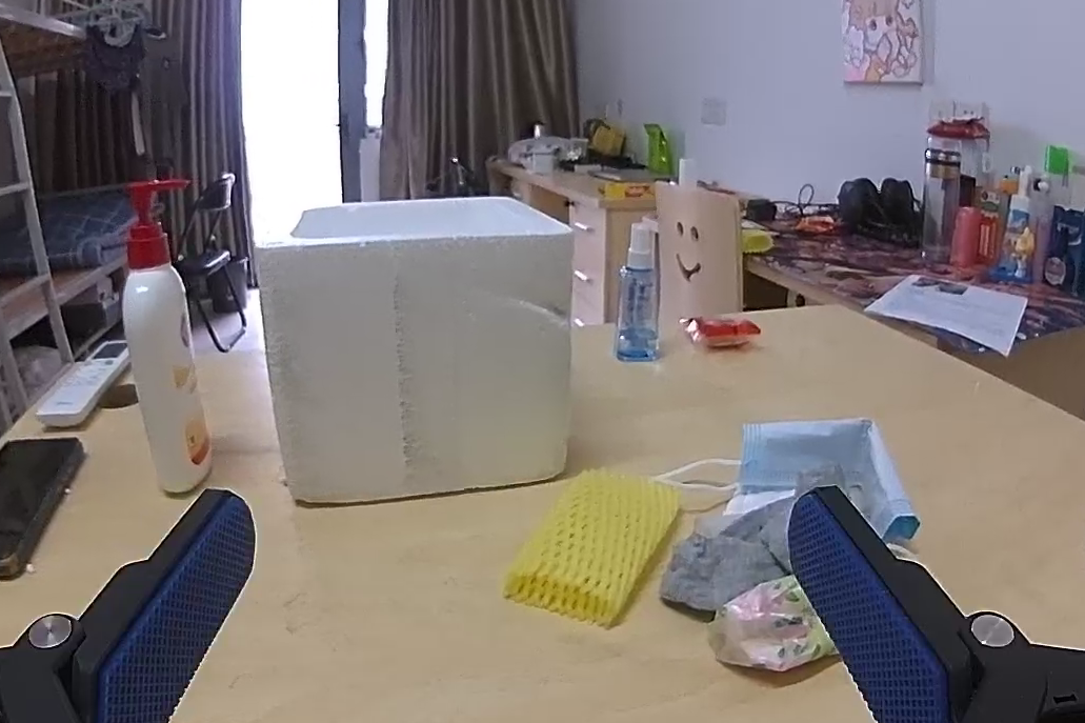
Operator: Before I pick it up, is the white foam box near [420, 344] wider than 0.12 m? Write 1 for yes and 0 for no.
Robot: 1
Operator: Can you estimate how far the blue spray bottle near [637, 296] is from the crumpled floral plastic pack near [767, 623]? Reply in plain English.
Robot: The segment joining the crumpled floral plastic pack near [767, 623] and the blue spray bottle near [637, 296] has a length of 0.390 m.
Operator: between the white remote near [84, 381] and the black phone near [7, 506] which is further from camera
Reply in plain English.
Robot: Depth comparison of the white remote near [84, 381] and the black phone near [7, 506]: the farther is the white remote.
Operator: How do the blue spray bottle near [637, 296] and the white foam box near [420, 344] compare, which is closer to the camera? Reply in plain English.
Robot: Weighing the blue spray bottle near [637, 296] against the white foam box near [420, 344] for camera distance, the nearer is the white foam box.
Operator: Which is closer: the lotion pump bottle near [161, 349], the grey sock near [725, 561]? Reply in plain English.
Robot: Out of the lotion pump bottle near [161, 349] and the grey sock near [725, 561], closest to the camera is the grey sock.
